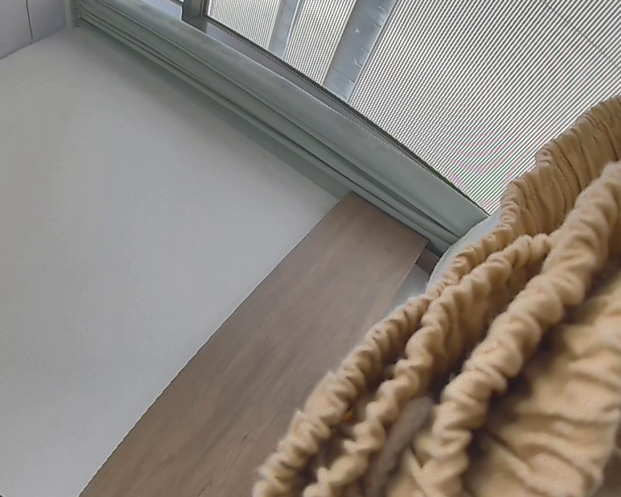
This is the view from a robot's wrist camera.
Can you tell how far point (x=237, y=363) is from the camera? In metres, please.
About 0.961 m from the camera.

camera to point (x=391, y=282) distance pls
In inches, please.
48.1 in or so.

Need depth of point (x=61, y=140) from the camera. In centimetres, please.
Estimated at 130.6 cm.

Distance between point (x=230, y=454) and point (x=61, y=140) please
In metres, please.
It comes to 1.412 m.

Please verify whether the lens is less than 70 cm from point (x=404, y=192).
no

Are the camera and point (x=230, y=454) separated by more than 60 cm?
yes

